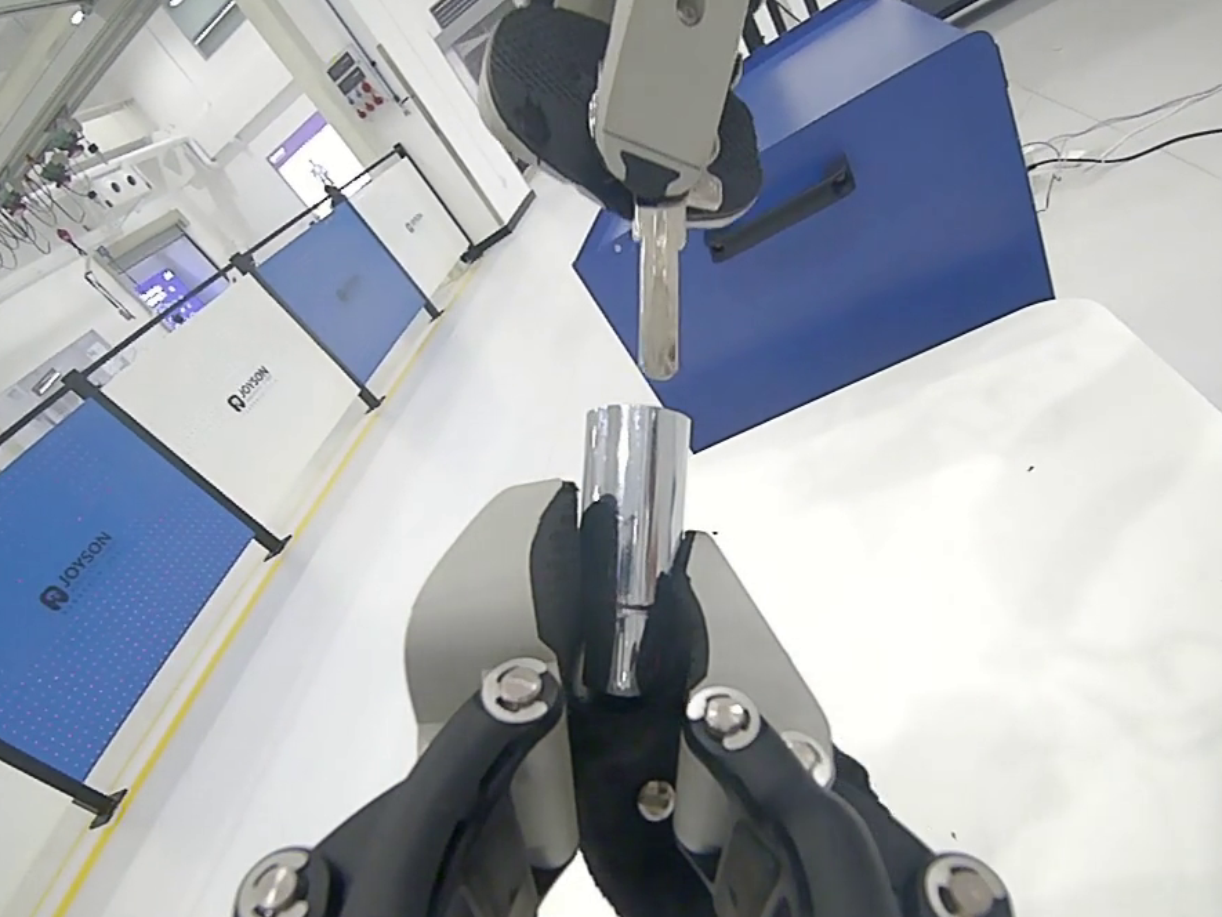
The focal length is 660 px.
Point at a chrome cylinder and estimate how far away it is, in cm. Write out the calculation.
Pixel: (639, 449)
Endpoints: (618, 695), (640, 406)
Apparent span = sqrt((640 - 618)**2 + (695 - 406)**2) = 290 px
Physical span ~ 5.0 cm
Distance = focal length * physical span / apparent span = 660 * 5.0 / 290 = 11.4 cm
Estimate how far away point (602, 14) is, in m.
0.129
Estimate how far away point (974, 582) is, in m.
0.421
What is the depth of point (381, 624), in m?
2.227
